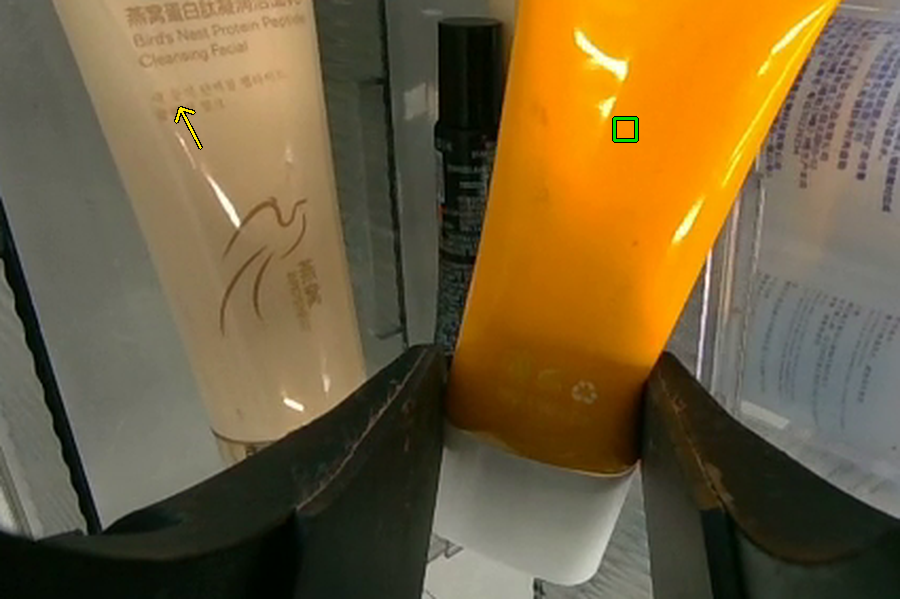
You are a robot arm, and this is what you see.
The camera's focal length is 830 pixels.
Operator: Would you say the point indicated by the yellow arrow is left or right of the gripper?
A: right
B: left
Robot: B
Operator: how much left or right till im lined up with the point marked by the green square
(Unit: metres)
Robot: right by 0.013 m
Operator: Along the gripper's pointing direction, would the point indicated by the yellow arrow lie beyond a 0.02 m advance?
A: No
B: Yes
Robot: B
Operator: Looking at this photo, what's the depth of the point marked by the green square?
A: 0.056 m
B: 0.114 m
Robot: B
